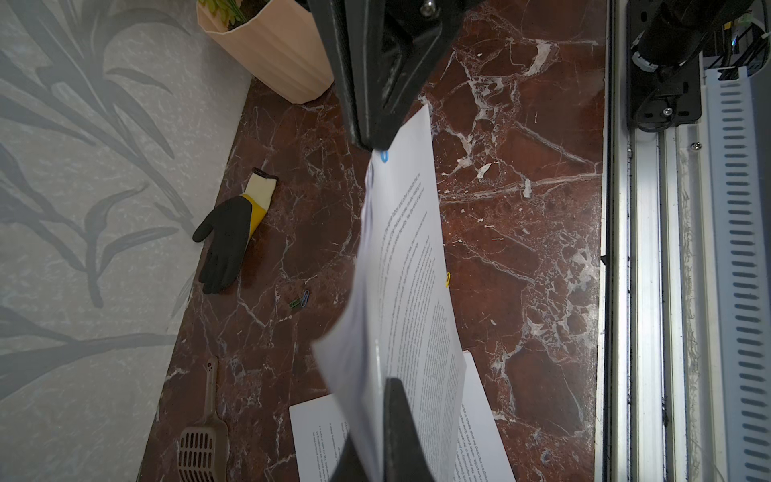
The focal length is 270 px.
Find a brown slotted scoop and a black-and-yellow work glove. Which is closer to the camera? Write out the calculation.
Brown slotted scoop: pixel (204, 446), depth ≈ 44.4 cm
Black-and-yellow work glove: pixel (234, 219), depth ≈ 52.4 cm
Depths: 44.4 < 52.4
Closer: brown slotted scoop
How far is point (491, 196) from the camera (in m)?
0.403
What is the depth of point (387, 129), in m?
0.127
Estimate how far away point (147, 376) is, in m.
0.526
